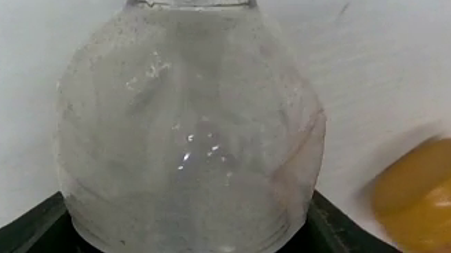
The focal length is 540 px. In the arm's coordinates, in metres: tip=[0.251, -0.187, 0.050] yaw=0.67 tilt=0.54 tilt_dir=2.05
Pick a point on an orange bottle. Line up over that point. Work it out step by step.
Orange bottle: at (443, 206)
Where the gripper would land: (191, 197)
Gap right in the picture ~ 0.077 m
Gap up in the picture ~ -0.009 m
Picture right, in the arm's axes = (cos(yaw), sin(yaw)) = (cos(0.67), sin(0.67)) = (0.784, 0.621)
Picture up, in the arm's axes = (-sin(yaw), cos(yaw)) = (-0.621, 0.784)
Move = gap right * picture right + gap up * picture up = 0.077 * (0.784, 0.621) + (-0.009) * (-0.621, 0.784) = (0.066, 0.041) m
New position = tip + move = (0.251, -0.187) + (0.066, 0.041) = (0.317, -0.146) m
Distance to move = sqrt(0.066**2 + 0.041**2) = 0.078 m
Lined up already (within 0.02 m)? 0.078 >= 0.02, so no
